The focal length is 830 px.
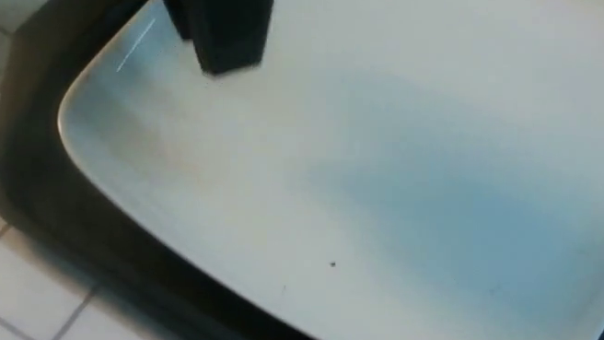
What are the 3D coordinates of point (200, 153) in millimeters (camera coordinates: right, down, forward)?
(-46, -8, 379)

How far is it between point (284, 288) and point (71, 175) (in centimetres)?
10.9

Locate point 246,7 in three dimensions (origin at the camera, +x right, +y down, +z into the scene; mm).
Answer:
(-20, -57, 296)

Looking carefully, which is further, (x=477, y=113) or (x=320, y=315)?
(x=477, y=113)

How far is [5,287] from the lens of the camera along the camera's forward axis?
34.0 cm

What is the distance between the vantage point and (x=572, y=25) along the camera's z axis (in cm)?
43.1

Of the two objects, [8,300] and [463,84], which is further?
[463,84]

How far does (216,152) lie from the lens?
381 millimetres

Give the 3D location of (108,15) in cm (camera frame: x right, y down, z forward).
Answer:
(-9.0, -7.2, 38.6)

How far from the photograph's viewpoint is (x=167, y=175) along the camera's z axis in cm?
37.1

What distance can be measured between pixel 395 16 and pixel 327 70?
0.163 feet

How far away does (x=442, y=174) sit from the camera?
1.268 feet

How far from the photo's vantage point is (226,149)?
38.2 centimetres

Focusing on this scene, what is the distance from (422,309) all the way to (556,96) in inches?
5.21

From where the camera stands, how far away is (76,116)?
1.189 ft

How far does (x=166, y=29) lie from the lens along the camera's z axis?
1.321ft

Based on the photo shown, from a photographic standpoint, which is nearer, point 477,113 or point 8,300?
point 8,300

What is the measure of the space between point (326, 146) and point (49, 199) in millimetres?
127

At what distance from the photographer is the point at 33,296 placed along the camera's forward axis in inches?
13.38

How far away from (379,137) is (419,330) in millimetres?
95

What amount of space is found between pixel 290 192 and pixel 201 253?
0.174ft
